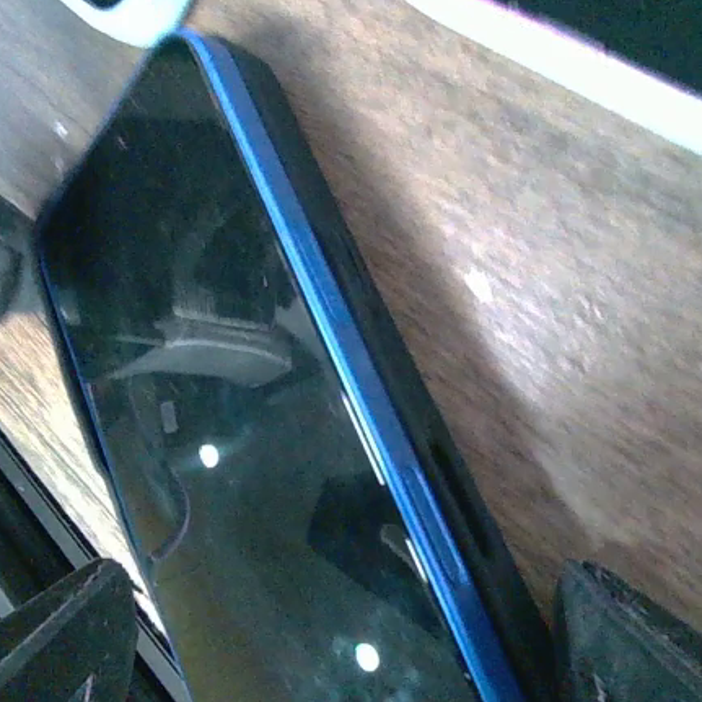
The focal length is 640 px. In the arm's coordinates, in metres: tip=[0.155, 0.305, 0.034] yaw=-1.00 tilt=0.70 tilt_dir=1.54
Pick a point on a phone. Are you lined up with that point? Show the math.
Phone: at (349, 613)
Where the gripper would land, going straight down: (348, 596)
Offset right in the picture ~ 0.000 m
Offset up in the picture ~ -0.002 m
Picture right, in the arm's axes = (cos(yaw), sin(yaw)) = (cos(-1.00), sin(-1.00)) = (0.540, -0.841)
Picture up, in the arm's axes = (-sin(yaw), cos(yaw)) = (0.841, 0.540)
Move = offset right * picture right + offset up * picture up = 0.000 * (0.540, -0.841) + (-0.002) * (0.841, 0.540) = (-0.002, -0.001) m
Target = tip + move = (0.155, 0.305) + (-0.002, -0.001) = (0.153, 0.304) m
Length of the move = sqrt((-0.002)**2 + (-0.001)**2) = 0.002 m
Lined up (within 0.02 m)? 0.002 < 0.02, so yes
